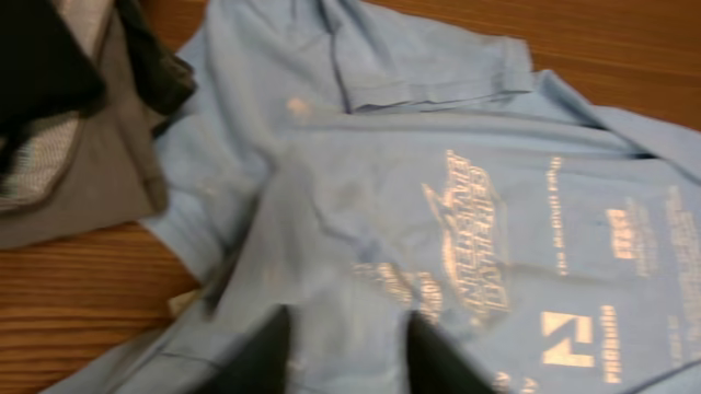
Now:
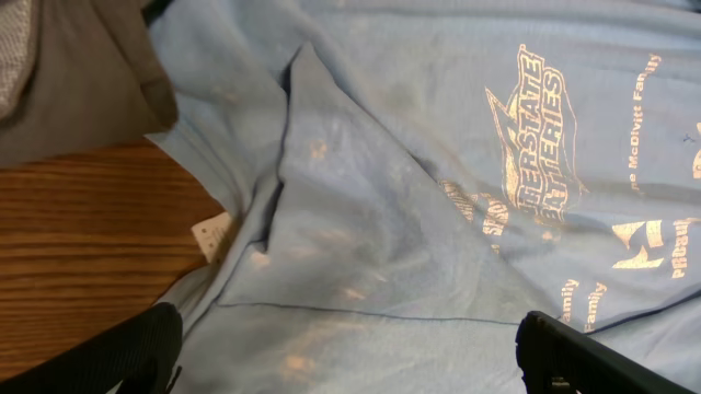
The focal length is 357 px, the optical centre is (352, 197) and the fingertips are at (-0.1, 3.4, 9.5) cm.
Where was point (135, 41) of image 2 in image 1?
[143, 151]
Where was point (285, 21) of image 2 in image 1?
[257, 137]
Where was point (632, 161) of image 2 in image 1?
[557, 241]
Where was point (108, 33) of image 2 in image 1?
[125, 145]
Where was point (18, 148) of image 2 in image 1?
[37, 228]
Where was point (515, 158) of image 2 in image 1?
[453, 238]
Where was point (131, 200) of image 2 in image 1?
[121, 277]
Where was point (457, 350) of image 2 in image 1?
out of view
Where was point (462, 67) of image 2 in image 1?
[401, 167]
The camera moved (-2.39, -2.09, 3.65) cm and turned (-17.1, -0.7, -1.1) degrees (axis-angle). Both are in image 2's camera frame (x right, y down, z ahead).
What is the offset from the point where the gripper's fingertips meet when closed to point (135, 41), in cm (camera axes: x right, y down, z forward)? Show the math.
Match in image 1: (143, 151)
Lens distortion: small, but the point shifts too little to triangulate reliably
Estimated depth ≈ 13.7 cm
Right of the camera = (x - centre x) * depth / focal length = (135 - 352) * 13.7 / 357 = -8.3 cm
Down from the camera = (y - centre y) * depth / focal length = (41 - 197) * 13.7 / 357 = -6.0 cm
From the fingertips = (right, down, depth) - fingertips = (-8.3, -6.0, 13.7) - (-0.1, 3.4, 9.5) = (-8.2, -9.4, 4.2) cm
If I closed now, would that point be between the fingertips? no
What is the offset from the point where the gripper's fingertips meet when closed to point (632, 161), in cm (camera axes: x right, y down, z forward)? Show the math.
Match in image 1: (557, 241)
Lens distortion: small
With the camera's turn undone = (557, 241) rotated by (17.1, 0.7, 1.1) degrees = (564, 138)
Shift in x = 564 - 632 = -68 px
Pixels from centre = 564 - 352 = 212 px
Depth = (focal length * move right - pixels from centre * move ahead) / shift = (357 * (-2.39) - 212 * 3.65) / (-68) = (-853.23 - 773.8) / (-68) = -1627.03 / (-68) = 23.9 cm
Right of the camera ≈ 19.0 cm
Down from the camera ≈ -2.5 cm
From the fingertips = (right, down, depth) - fingertips = (19.0, -2.5, 23.9) - (-0.1, 3.4, 9.5) = (19.1, -5.9, 14.4) cm
If I closed now, would that point be between the fingertips? no
